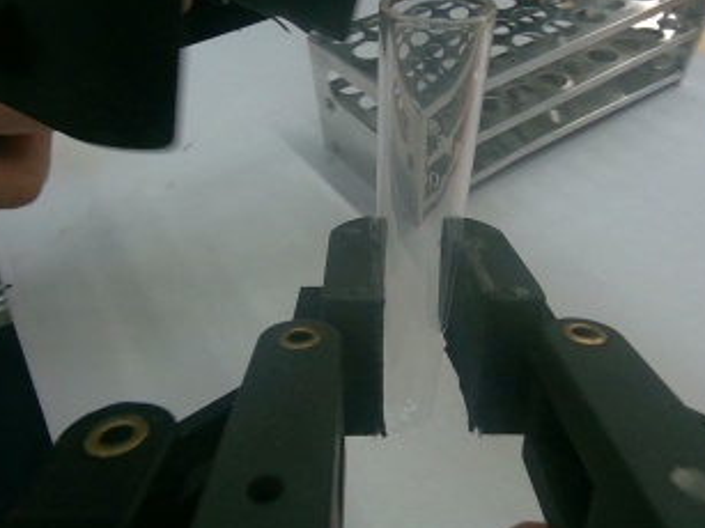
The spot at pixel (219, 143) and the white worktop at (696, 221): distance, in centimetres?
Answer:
They're about 29.8 centimetres apart.
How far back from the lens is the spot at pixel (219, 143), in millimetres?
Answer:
About 349 millimetres from the camera.
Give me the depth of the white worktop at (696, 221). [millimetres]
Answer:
260 millimetres, roughly.
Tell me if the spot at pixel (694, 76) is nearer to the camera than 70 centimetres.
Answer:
Yes.
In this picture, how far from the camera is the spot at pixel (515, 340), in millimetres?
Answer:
Its depth is about 76 millimetres.
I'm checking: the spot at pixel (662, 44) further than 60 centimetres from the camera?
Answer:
No.
